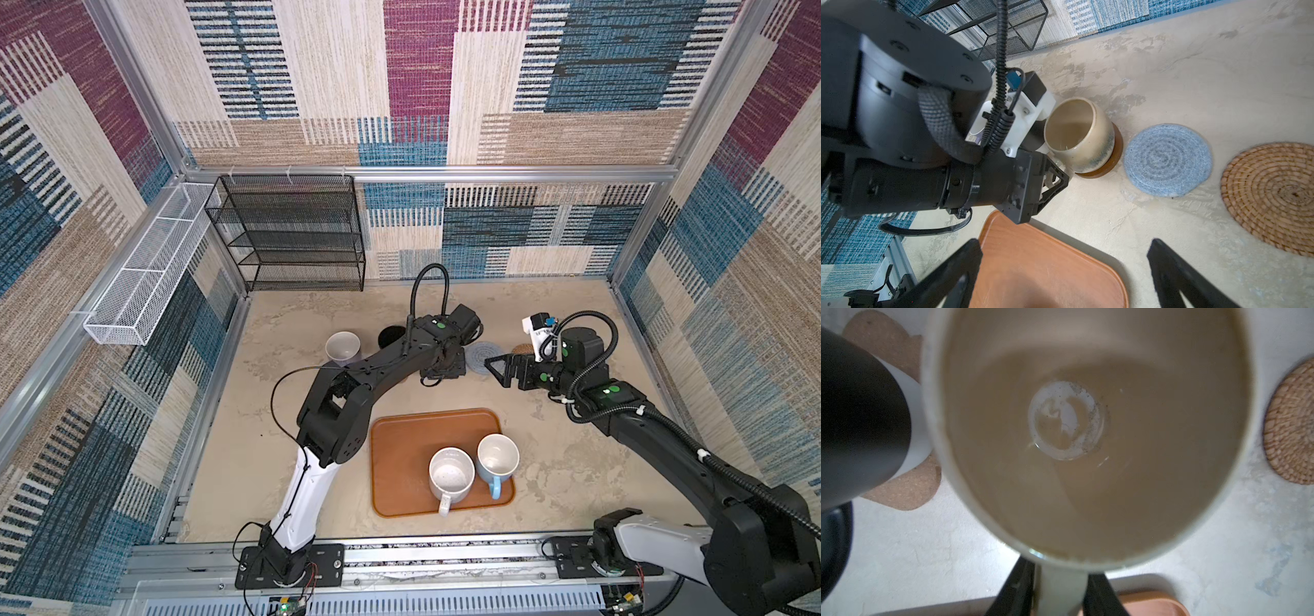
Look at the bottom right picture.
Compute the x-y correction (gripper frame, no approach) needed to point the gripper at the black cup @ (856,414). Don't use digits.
Seventy-five millimetres left, seventy-two millimetres up.

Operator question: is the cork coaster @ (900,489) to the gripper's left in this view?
Yes.

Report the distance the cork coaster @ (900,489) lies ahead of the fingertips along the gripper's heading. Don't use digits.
Forty-six millimetres.

